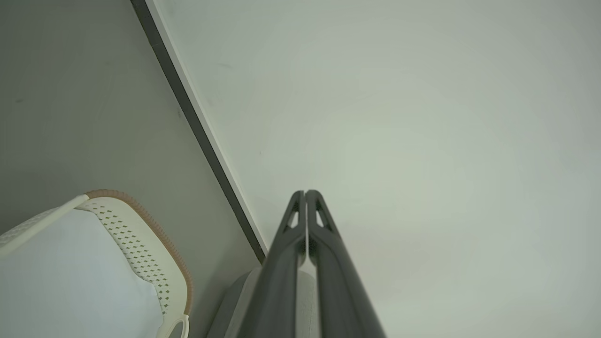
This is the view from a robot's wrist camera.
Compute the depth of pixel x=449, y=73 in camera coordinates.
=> It's 58.4 centimetres away.
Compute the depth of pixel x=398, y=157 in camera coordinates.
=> It's 71.7 centimetres away.
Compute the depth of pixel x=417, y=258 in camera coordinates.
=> It's 91.0 centimetres away.
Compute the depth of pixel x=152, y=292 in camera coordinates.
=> It's 46.0 centimetres away.
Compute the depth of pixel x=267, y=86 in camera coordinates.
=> It's 65.8 centimetres away.
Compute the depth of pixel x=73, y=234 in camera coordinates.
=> It's 34.1 centimetres away.
